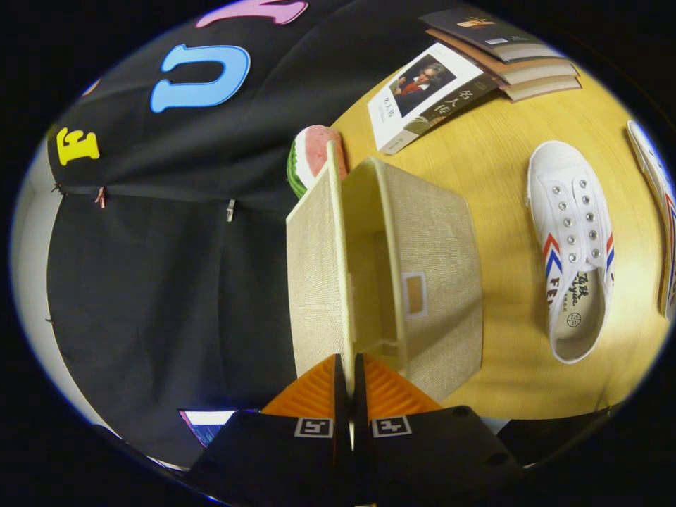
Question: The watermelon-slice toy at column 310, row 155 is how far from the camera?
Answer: approx. 0.478 metres

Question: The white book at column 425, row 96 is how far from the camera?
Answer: approx. 0.262 metres

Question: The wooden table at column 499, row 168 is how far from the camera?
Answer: approx. 0.237 metres

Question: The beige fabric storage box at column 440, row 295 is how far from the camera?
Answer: approx. 0.194 metres

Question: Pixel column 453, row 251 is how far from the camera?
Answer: approx. 0.224 metres

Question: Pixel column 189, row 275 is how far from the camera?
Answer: approx. 0.842 metres

